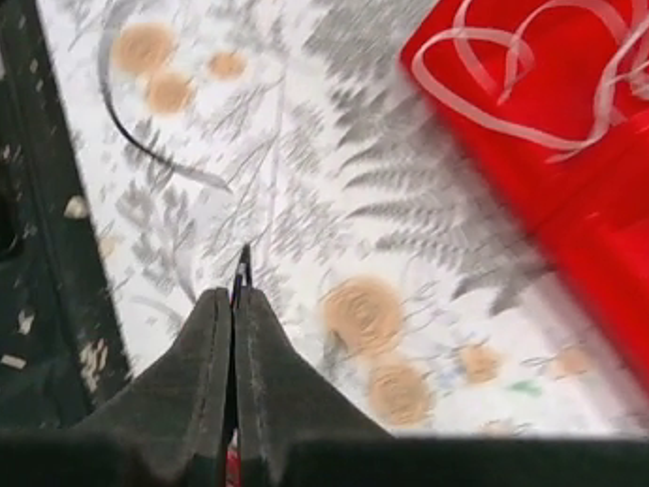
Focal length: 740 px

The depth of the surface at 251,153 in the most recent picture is 0.41 m.
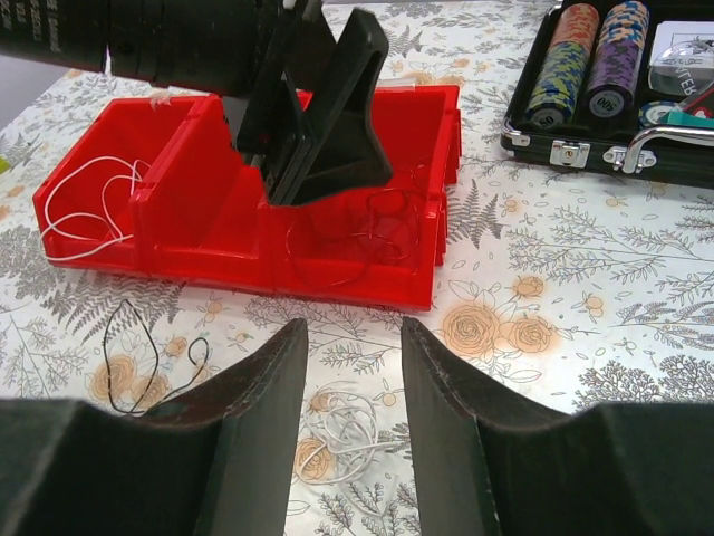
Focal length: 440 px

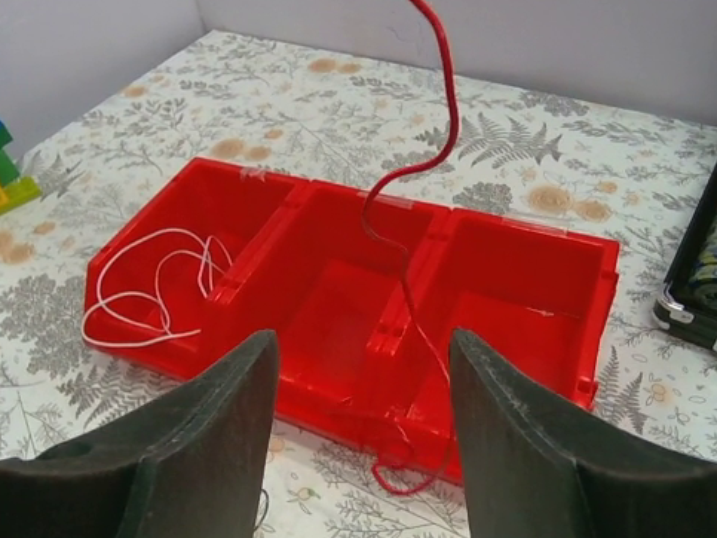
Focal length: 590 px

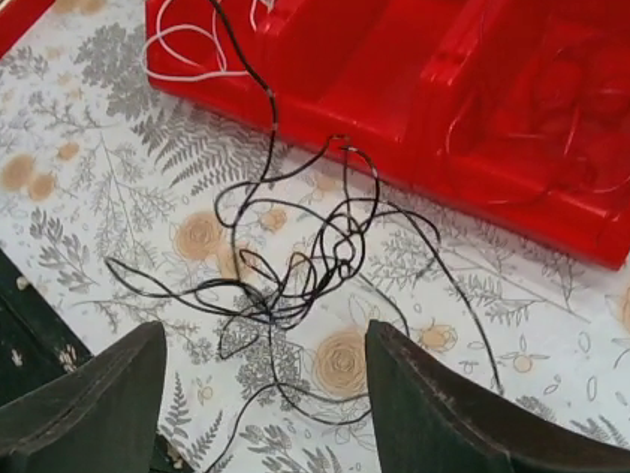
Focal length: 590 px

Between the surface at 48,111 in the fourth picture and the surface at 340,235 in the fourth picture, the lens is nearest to the surface at 340,235 in the fourth picture.
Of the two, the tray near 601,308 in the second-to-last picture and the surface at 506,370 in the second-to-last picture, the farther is the tray near 601,308 in the second-to-last picture.
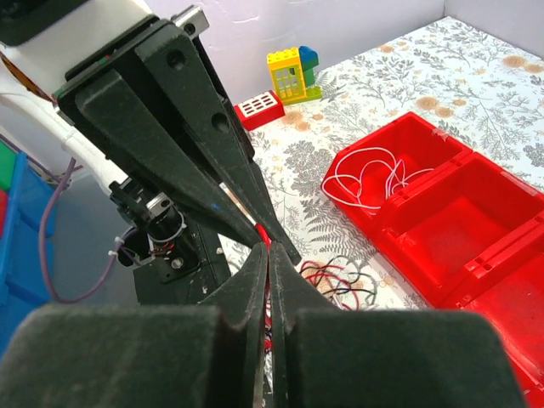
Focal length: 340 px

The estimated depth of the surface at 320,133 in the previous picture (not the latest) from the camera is 0.39 m.
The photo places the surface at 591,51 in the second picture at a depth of 0.41 m.
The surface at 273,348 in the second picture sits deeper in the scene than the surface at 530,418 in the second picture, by 0.04 m.
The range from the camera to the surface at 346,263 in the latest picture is 0.48 m.
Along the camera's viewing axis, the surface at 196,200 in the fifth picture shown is 0.16 m out.
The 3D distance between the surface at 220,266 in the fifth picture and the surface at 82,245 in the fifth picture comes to 0.29 m.
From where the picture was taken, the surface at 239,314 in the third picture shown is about 0.41 m away.
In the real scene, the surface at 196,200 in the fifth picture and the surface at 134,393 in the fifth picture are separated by 0.13 m, point to point.
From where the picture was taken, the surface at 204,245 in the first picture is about 0.38 m away.
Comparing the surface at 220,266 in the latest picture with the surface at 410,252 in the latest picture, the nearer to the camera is the surface at 410,252 in the latest picture.
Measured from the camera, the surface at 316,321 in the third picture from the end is 0.47 m away.
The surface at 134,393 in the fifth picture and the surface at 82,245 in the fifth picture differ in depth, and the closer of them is the surface at 134,393 in the fifth picture.
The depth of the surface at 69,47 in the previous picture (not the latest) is 0.57 m.
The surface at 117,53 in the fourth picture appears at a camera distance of 0.55 m.
